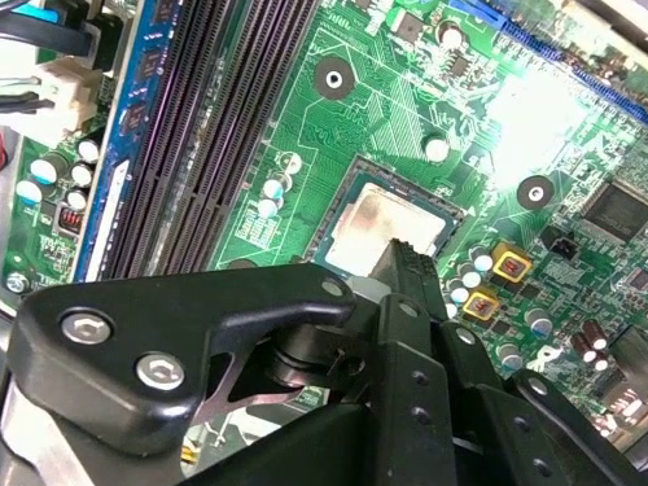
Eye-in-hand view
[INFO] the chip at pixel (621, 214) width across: 1.4 centimeters
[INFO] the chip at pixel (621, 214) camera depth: 17.4 centimeters
